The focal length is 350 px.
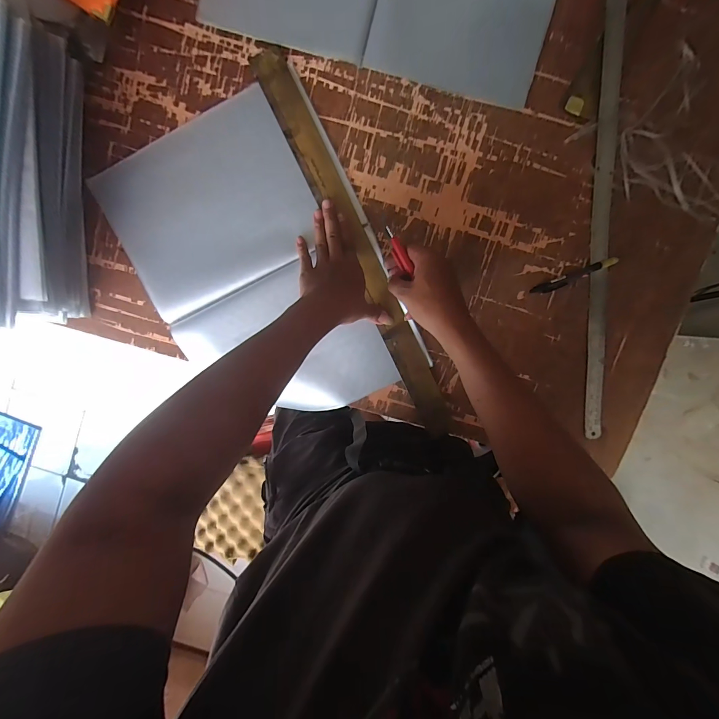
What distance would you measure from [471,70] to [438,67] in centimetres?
4.7

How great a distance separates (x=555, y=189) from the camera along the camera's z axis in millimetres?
501

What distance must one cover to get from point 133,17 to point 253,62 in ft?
0.57

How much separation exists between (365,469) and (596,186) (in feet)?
1.68

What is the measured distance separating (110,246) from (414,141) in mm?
473

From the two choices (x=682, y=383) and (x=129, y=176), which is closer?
(x=129, y=176)

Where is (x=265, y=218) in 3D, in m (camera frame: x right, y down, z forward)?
(-0.136, -0.204, 0.503)

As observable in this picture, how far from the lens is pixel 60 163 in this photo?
452 mm

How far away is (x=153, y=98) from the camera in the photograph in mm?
491

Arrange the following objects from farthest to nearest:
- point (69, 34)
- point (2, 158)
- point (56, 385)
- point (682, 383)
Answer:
point (56, 385), point (682, 383), point (69, 34), point (2, 158)

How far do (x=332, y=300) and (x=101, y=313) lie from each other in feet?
1.25

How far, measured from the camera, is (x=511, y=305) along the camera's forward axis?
20.73 inches

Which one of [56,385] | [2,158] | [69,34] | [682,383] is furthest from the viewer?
[56,385]

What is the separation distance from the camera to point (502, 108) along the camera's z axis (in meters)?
0.49

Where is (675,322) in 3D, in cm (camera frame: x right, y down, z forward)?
(47.8, -5.5, 52.6)

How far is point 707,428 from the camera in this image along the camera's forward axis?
639mm

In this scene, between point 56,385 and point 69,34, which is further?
point 56,385

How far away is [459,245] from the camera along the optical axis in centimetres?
51.2

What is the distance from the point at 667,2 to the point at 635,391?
0.54m

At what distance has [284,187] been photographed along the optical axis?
0.50 m

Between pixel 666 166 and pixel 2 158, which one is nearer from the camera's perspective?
pixel 2 158

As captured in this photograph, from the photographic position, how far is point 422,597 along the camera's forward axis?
21.2 cm

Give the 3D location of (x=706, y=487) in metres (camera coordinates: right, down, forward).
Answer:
(0.602, 0.223, 0.604)
